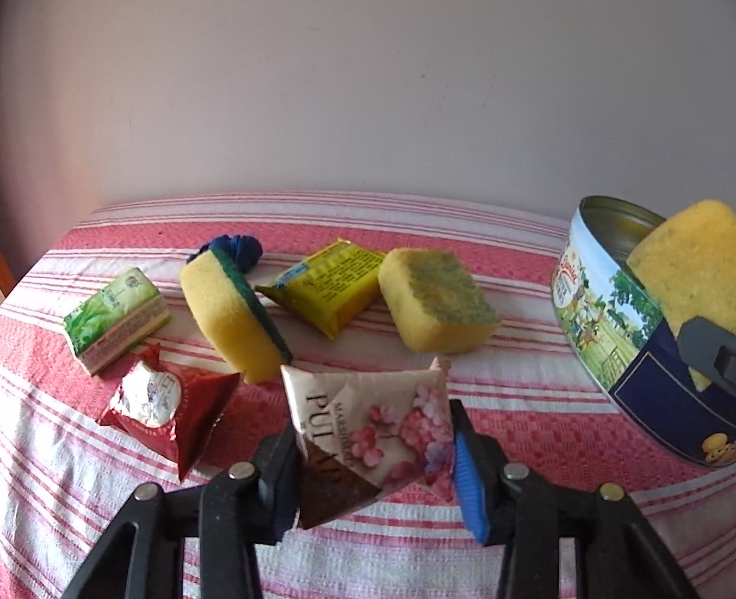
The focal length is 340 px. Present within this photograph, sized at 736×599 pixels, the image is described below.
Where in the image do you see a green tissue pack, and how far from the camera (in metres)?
(117, 317), 0.155 metres

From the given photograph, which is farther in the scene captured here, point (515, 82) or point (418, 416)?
point (515, 82)

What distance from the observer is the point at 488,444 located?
8.5 centimetres

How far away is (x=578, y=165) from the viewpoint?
0.996 ft

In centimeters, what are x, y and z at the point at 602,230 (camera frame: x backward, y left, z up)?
(-25.7, -22.2, 7.0)

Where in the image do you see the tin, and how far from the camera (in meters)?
(595, 300), 0.163 meters

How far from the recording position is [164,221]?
30.3cm

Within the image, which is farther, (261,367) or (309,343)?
(309,343)

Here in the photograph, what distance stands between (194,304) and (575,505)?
0.158 metres

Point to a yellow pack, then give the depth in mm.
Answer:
(329, 284), 189 mm

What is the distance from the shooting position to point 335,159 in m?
0.337

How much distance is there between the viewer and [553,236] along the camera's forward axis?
0.987 feet

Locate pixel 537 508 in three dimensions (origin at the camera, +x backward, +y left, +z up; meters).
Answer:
(-0.057, -0.038, -0.046)

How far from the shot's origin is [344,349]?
0.584 feet

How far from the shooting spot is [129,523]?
0.163 ft

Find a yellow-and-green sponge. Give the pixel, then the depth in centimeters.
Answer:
(226, 311), 12.8 centimeters

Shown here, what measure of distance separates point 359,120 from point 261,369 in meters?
0.271

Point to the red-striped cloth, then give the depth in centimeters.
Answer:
(389, 578), 9.1 centimeters

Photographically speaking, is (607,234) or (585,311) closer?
(585,311)

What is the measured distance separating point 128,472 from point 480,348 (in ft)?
0.655

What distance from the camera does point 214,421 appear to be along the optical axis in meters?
0.127

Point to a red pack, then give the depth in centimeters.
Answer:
(166, 409), 11.4 centimeters

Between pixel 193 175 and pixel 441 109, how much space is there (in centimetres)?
29.3
